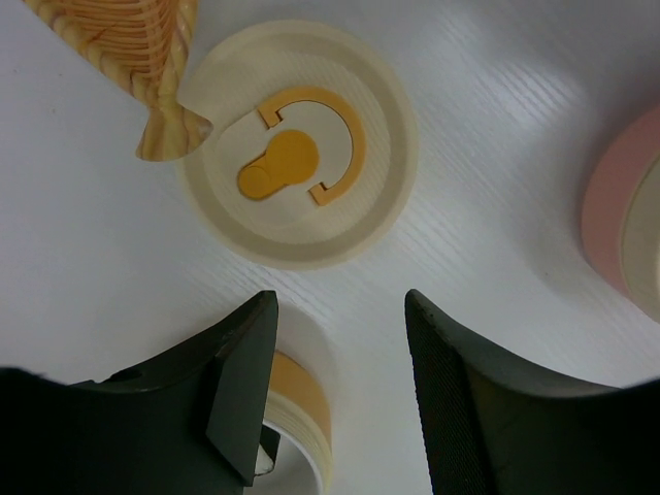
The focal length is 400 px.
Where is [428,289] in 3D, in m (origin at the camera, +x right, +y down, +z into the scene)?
(0.053, 0.023, 0.229)

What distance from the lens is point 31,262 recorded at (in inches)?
8.96

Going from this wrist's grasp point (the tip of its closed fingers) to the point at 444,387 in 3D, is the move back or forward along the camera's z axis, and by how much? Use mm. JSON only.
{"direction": "back", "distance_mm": 59}

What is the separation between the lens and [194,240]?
0.727ft

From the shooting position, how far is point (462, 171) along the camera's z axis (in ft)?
0.677

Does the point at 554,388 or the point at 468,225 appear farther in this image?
the point at 468,225

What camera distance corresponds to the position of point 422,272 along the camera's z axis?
0.741ft

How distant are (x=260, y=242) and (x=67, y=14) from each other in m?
0.121

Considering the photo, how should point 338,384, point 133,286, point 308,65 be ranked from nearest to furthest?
point 308,65 → point 133,286 → point 338,384

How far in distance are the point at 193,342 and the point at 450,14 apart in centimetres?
17.8

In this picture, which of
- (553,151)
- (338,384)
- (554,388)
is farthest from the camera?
(338,384)

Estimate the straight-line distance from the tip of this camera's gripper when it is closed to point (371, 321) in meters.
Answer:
0.093

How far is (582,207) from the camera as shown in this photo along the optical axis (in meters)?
0.212

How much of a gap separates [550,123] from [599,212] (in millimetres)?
52

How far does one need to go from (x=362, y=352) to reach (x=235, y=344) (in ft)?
0.528

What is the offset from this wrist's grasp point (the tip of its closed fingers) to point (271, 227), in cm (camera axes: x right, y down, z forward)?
(-3.3, -3.0, 5.3)

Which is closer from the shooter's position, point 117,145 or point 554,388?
point 554,388

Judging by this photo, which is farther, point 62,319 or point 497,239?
point 62,319

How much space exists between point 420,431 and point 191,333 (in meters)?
0.161

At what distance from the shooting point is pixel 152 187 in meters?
0.212

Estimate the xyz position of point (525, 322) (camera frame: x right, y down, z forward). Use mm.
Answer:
(112, 44, 236)

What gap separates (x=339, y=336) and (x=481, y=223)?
4.07 inches

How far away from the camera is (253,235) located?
204 millimetres

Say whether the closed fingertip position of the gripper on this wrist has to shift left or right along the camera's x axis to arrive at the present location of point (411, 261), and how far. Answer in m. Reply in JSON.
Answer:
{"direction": "right", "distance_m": 0.042}

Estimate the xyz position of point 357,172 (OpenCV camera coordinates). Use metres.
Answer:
(0.010, -0.036, 0.191)

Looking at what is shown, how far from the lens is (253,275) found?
22.8 centimetres

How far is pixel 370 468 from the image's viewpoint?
0.277 meters
